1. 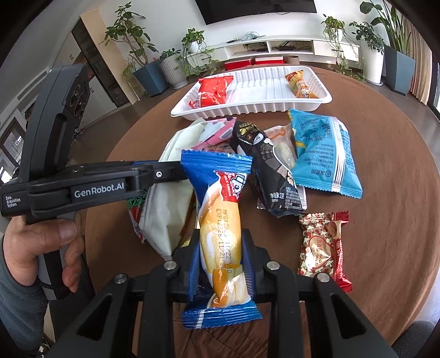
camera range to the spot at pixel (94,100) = 241cm.
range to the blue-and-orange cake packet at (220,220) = 11cm.
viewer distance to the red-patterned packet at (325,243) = 11cm.
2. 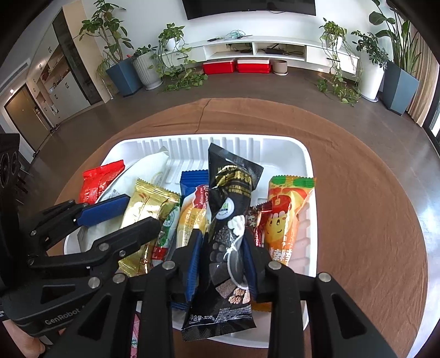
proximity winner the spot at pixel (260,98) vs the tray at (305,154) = The tray at (305,154).
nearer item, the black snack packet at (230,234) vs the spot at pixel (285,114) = The black snack packet at (230,234).
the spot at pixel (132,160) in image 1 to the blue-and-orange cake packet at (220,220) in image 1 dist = 26cm.
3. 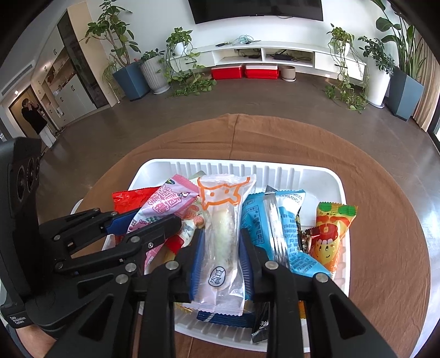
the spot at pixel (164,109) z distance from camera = 145cm.
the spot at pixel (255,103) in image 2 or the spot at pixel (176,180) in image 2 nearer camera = The spot at pixel (176,180) in image 2.
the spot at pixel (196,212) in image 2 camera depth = 13cm.
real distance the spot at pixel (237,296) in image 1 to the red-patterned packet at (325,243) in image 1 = 8cm.
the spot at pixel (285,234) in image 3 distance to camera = 11cm.
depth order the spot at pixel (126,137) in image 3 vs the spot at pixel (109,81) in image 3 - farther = The spot at pixel (109,81) in image 3.
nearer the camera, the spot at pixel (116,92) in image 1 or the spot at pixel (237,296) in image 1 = The spot at pixel (237,296) in image 1.
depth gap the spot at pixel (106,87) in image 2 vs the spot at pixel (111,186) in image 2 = 167cm.
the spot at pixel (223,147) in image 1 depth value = 16cm.
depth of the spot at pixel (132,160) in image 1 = 29cm.
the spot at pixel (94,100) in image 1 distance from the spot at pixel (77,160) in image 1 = 146cm.
